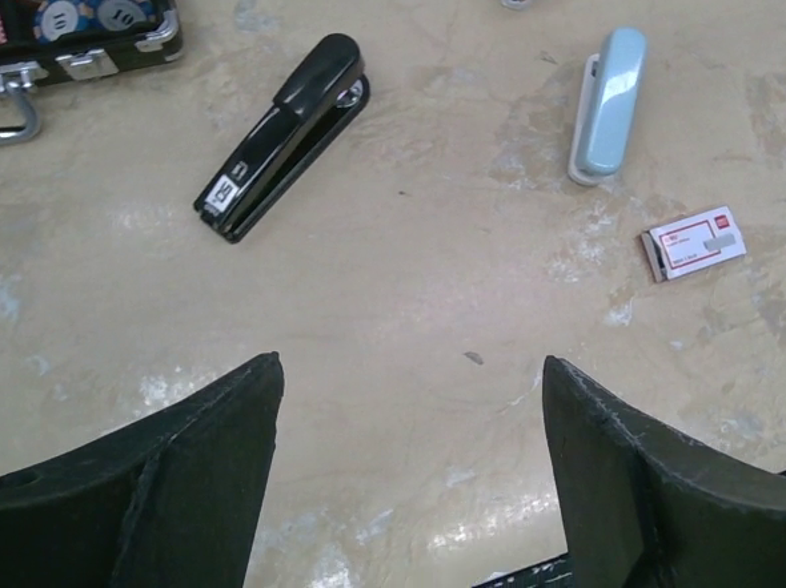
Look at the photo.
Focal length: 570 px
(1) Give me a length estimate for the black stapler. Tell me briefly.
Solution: Estimated 143 mm.
